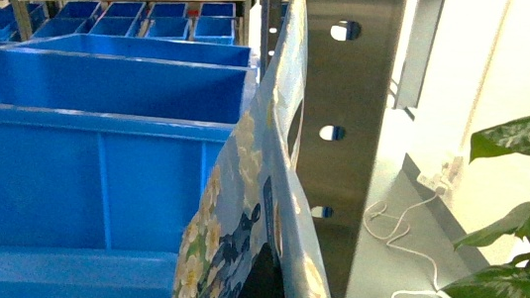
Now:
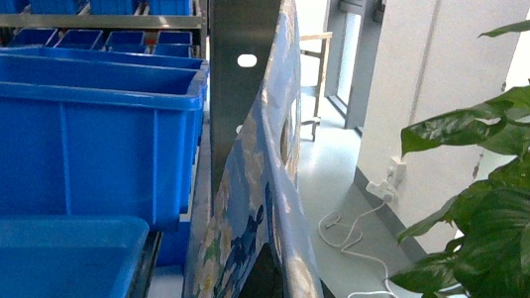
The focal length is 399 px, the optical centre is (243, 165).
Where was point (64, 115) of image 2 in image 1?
[103, 145]
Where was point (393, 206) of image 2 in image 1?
[446, 199]
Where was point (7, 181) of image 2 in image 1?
[44, 212]
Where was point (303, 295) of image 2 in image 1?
on the gripper
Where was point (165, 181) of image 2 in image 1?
hidden
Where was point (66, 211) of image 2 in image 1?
[106, 245]
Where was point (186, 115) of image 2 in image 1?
hidden
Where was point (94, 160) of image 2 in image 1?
[136, 193]
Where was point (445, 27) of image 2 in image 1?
[526, 6]
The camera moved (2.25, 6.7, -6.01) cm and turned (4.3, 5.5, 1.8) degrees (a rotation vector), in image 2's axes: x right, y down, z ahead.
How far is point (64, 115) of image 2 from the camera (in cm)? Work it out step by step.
Same point in image 1: (103, 145)
Lens distortion: small
Corrected for the turn = (103, 145) rotated by (-4.3, -5.5, -1.8) degrees = (58, 180)
Parallax in y = 180 - 115 = 65 px
Pixels from centre = 180 - 165 = 15 px
Depth = (focal length × move down - pixels from centre × move ahead) / parallax = (399 × 6.7 - 15 × (-6.01)) / 65 = (2673.3 - (-90.15)) / 65 = 2763.45 / 65 = 42.5 cm
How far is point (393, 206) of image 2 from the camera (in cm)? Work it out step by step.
Same point in image 1: (446, 199)
Lens distortion: small
Corrected for the turn = (446, 199) rotated by (-4.3, -5.5, -1.8) degrees = (403, 222)
Parallax in y = 222 - 206 = 16 px
Pixels from centre = 222 - 165 = 57 px
Depth = (focal length × move down - pixels from centre × move ahead) / parallax = (399 × 6.7 - 57 × (-6.01)) / 16 = (2673.3 - (-342.57)) / 16 = 3015.87 / 16 = 188.5 cm
